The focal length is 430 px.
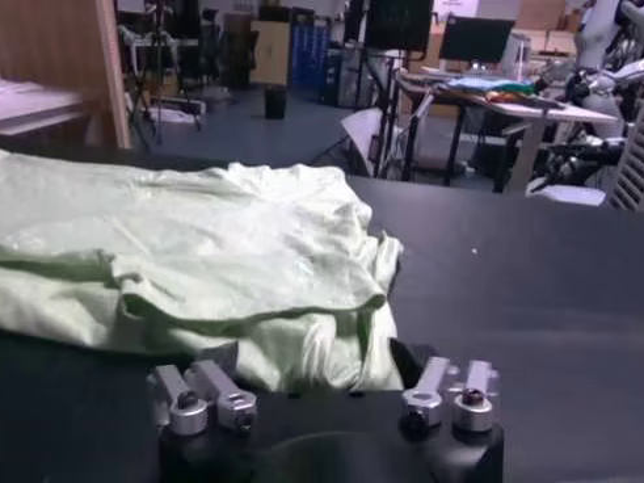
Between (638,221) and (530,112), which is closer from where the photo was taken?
(638,221)

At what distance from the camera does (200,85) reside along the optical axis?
6091 millimetres

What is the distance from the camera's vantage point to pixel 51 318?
0.873ft

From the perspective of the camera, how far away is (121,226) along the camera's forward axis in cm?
39.7

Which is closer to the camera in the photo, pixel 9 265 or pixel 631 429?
pixel 631 429

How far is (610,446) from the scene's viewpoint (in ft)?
0.788

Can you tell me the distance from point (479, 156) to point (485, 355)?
396.6 centimetres

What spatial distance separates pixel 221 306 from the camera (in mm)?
272

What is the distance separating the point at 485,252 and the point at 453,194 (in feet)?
0.565

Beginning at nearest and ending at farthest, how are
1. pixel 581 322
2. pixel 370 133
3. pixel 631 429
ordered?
pixel 631 429
pixel 581 322
pixel 370 133

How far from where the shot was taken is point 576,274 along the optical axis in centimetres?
41.9

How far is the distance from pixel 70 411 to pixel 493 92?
1.783 m

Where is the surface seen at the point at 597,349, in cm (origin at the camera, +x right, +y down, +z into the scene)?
(19.6, 7.7, 31.7)

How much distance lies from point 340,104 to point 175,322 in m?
6.667

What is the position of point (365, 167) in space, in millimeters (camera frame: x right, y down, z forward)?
(346, -601, 3554)

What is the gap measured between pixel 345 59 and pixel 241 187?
650.4 cm

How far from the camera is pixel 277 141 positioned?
428.6 cm

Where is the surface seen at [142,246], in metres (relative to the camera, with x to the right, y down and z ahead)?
(-0.157, 0.004, 0.366)

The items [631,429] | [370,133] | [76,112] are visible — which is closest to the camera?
[631,429]

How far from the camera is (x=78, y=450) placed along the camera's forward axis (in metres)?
0.202

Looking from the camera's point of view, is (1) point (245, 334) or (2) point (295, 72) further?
(2) point (295, 72)

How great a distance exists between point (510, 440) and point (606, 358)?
0.122 m

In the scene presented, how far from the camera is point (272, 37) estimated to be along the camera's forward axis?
765.9 cm
